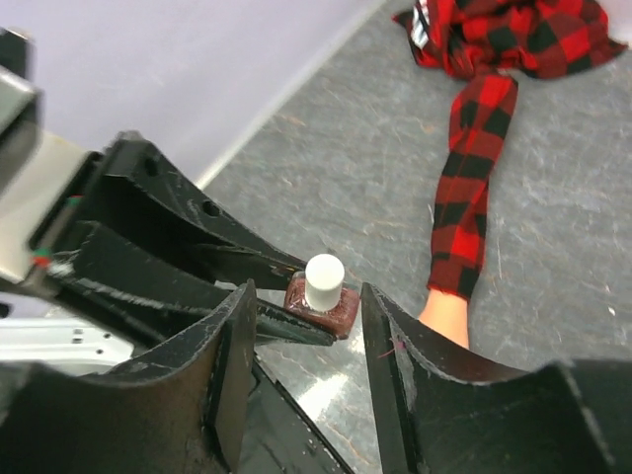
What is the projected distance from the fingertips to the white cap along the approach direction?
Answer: roughly 0.8 cm
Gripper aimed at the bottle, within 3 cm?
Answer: yes
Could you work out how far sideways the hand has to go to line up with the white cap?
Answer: right 0.6 cm
